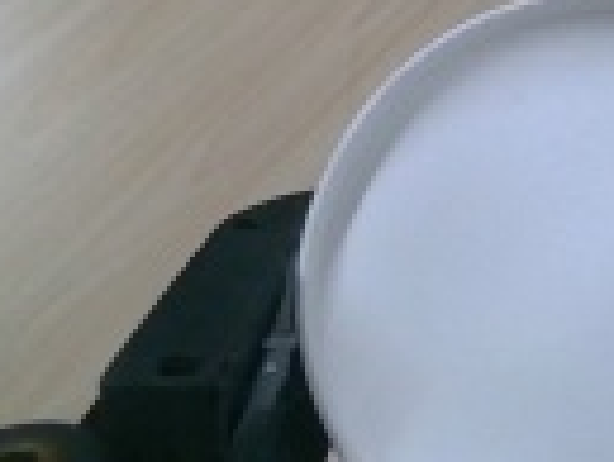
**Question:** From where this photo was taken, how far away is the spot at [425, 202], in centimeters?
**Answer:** 8.6

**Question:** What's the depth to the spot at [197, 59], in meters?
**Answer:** 0.433

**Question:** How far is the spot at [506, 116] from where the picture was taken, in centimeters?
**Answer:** 8.6

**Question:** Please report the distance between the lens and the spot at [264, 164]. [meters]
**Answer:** 0.400

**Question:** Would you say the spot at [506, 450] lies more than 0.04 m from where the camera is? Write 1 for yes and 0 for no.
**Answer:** 1

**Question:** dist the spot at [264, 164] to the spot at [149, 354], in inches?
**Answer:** 12.8

